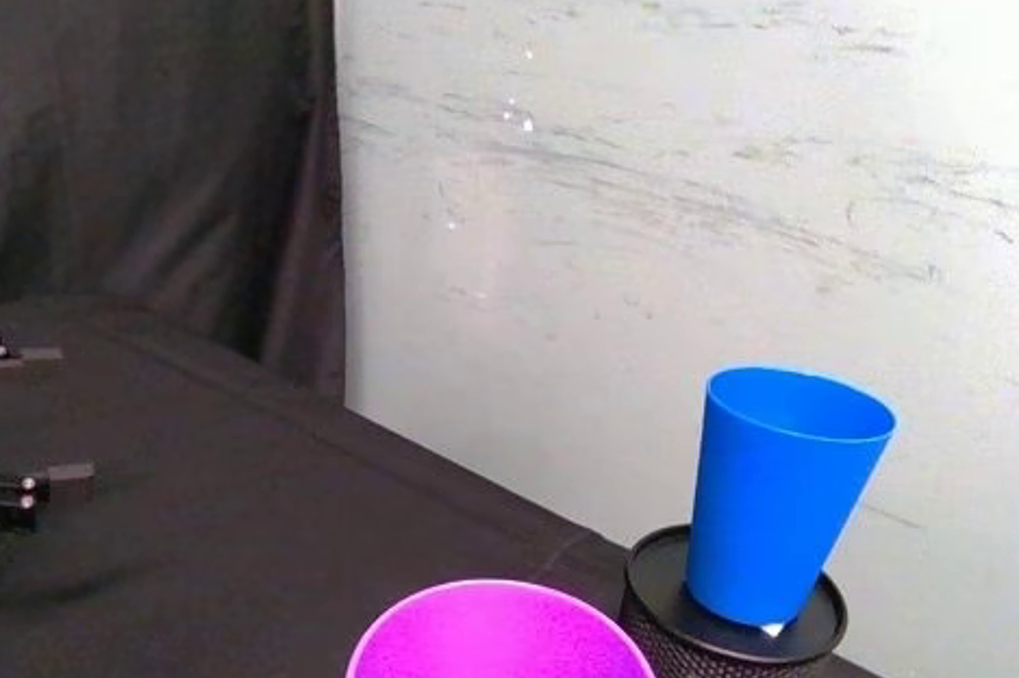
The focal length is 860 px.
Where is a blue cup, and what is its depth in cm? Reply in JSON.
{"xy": [791, 437], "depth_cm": 27.2}
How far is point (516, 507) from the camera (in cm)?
55.7
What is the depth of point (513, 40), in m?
0.777
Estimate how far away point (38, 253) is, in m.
0.798
